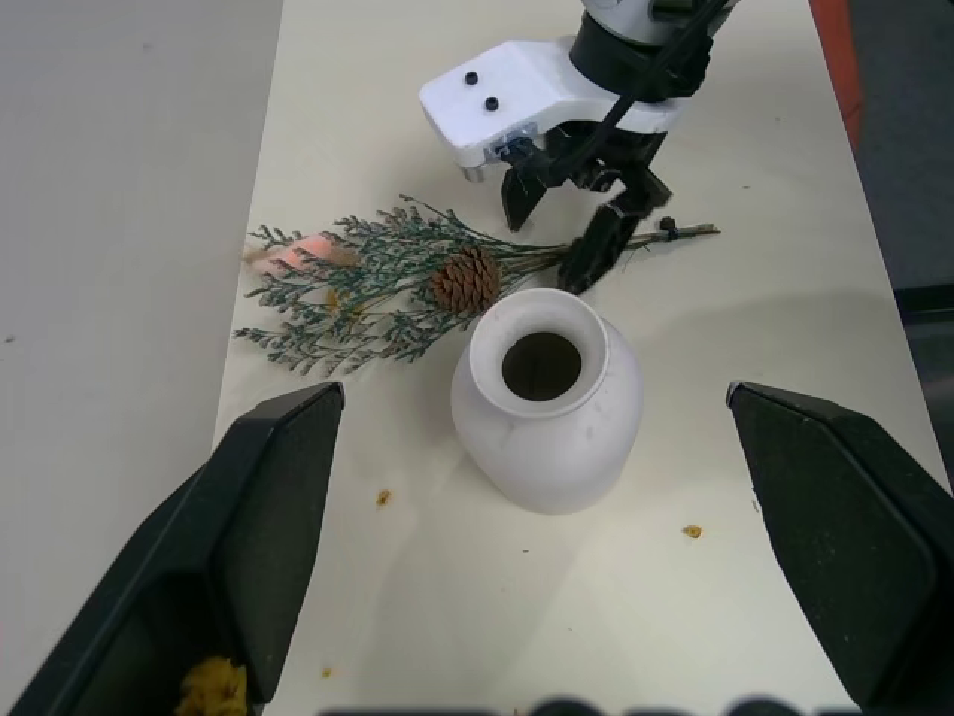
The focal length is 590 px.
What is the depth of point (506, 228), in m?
0.365
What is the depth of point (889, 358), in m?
0.302
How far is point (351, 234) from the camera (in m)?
0.345
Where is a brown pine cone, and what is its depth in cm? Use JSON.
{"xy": [465, 287], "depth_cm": 32.2}
